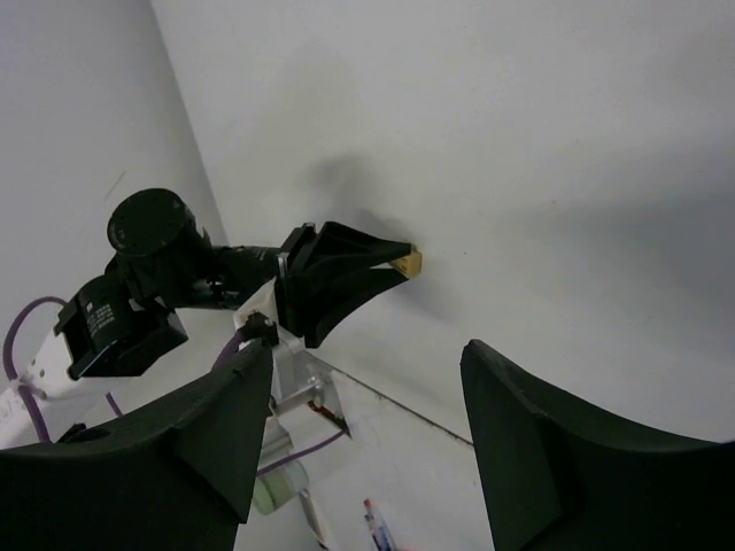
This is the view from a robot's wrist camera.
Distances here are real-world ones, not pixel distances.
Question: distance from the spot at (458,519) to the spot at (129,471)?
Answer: approx. 531 millimeters

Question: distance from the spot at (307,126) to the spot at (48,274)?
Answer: approx. 665 millimeters

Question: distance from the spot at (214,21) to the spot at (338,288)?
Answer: approx. 466 millimeters

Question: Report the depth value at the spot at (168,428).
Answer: approx. 76 millimeters

